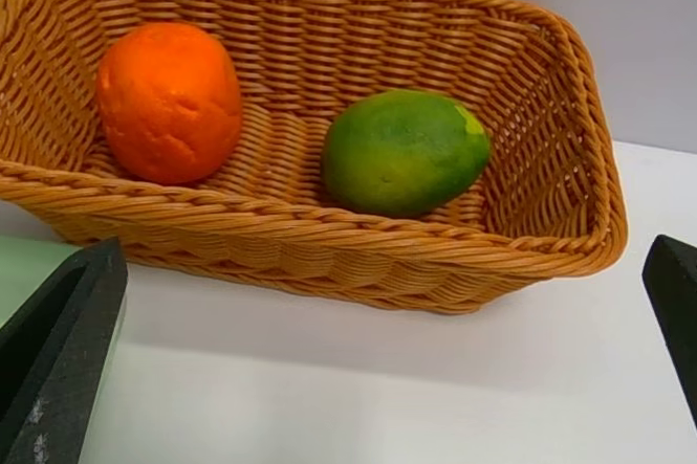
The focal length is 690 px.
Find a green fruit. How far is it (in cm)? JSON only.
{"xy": [409, 144], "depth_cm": 33.0}
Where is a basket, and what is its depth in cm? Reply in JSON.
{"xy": [334, 36], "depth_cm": 39.9}
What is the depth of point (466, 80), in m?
0.408
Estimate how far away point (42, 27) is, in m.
0.345
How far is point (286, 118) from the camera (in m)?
0.426
